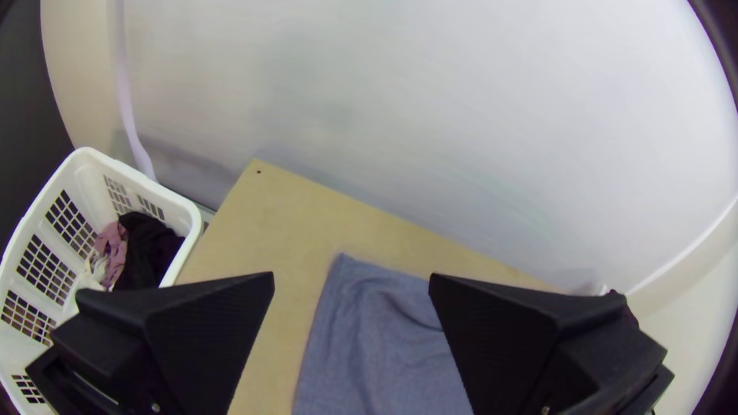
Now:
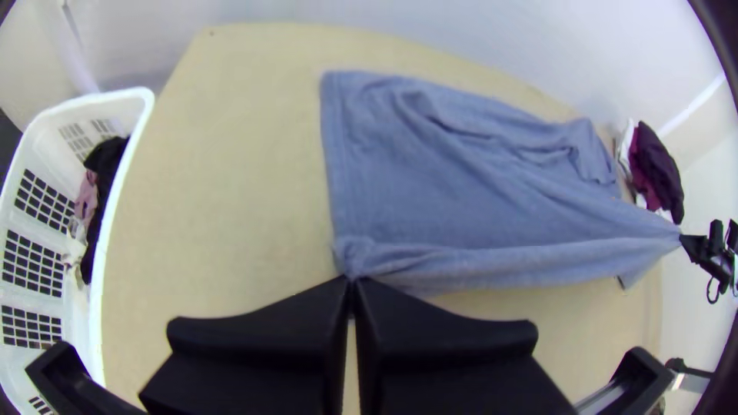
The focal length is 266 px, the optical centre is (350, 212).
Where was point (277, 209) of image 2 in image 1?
[284, 358]
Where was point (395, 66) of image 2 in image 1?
[395, 254]
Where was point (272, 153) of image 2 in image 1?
[287, 317]
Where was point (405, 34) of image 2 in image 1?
[416, 206]
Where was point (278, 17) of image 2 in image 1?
[316, 165]
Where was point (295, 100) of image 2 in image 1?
[312, 276]
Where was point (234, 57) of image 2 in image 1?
[273, 212]
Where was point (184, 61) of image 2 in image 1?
[231, 196]
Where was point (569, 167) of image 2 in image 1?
hidden
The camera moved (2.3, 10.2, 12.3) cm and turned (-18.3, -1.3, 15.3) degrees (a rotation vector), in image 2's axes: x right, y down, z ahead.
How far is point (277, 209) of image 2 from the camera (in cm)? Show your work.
Match in image 1: (284, 358)
Lens distortion: too large to triangulate
Depth ≈ 22.0 cm
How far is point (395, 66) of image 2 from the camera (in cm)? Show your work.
Match in image 1: (395, 254)
Lens distortion: too large to triangulate
Depth ≈ 31.3 cm
